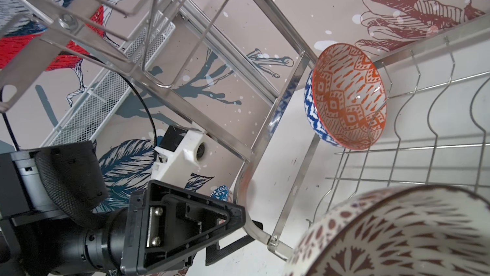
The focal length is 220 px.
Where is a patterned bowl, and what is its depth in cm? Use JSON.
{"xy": [348, 98], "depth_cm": 30.2}
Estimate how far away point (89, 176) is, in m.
0.21
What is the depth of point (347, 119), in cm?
30.0
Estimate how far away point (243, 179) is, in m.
0.25
